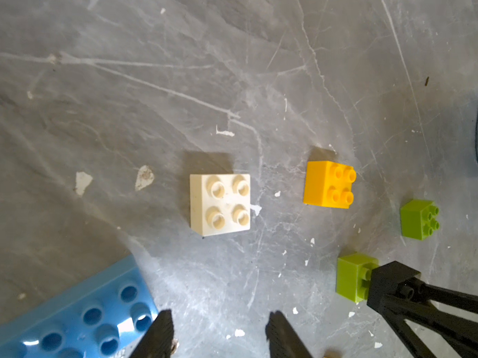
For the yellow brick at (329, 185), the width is four centimetres.
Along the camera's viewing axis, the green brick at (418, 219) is twenty-four centimetres out.
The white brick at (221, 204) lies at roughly thirteen centimetres from the camera.
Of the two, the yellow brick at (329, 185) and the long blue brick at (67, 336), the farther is the yellow brick.
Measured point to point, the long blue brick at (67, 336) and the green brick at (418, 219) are thirty-one centimetres apart.
